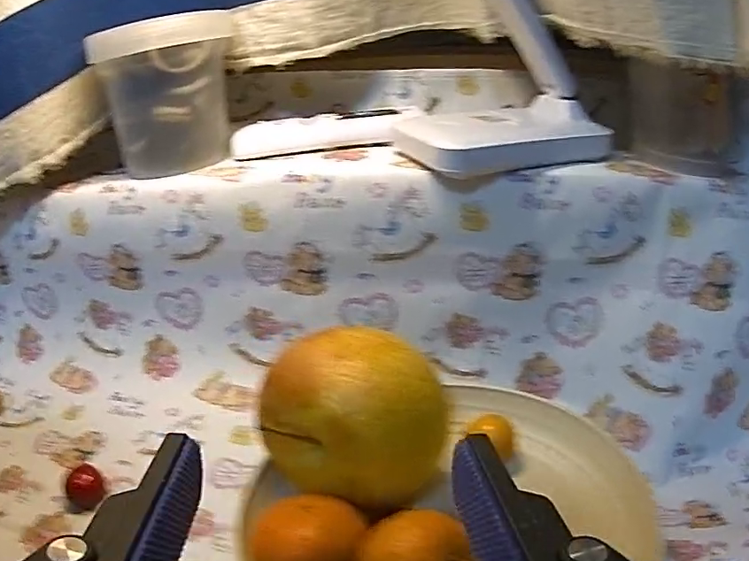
the large orange-yellow fruit at [354, 416] grip opening: 8.4cm
nearest to cam (the plate|the large orange-yellow fruit at [354, 416]): the large orange-yellow fruit
the small red fruit at [84, 480] z distance from camera: 26.8cm
3D distance between the small red fruit at [84, 480] and the white remote at [369, 128]: 28.3cm
